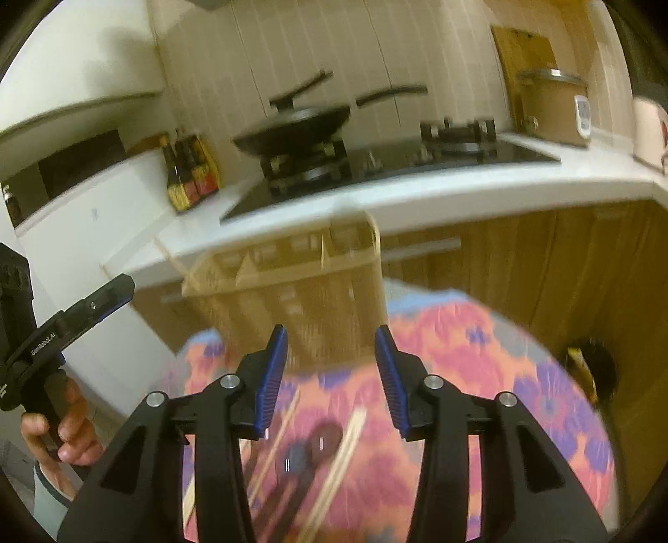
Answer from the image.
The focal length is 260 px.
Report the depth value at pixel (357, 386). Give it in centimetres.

25.4

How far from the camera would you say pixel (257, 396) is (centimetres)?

7.4

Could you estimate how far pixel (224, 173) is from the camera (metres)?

0.900

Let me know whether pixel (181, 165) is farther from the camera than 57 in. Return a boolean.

false

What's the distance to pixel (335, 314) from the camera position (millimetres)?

221

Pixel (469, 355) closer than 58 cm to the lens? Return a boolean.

true

